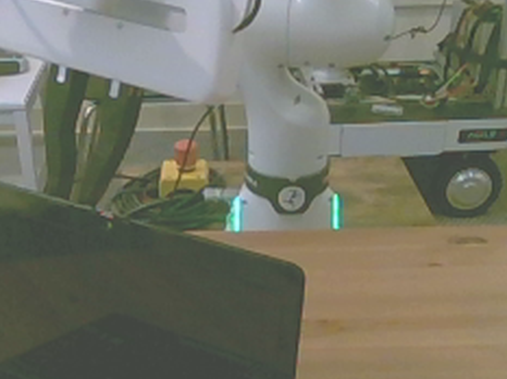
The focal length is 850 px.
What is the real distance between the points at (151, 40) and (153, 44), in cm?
0.3
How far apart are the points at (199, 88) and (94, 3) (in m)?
0.098
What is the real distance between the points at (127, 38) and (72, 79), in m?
0.058
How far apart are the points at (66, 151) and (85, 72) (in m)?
0.057
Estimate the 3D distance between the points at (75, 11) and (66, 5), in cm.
0.8
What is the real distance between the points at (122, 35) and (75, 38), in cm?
3.8
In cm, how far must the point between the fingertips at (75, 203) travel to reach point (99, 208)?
2.3
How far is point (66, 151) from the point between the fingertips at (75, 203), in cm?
3.8
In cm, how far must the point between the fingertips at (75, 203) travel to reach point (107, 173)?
4.2
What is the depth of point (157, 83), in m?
0.548
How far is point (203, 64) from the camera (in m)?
0.529
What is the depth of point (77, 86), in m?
0.598
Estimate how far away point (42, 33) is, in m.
0.584
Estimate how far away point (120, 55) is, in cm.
55.7
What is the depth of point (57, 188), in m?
0.620
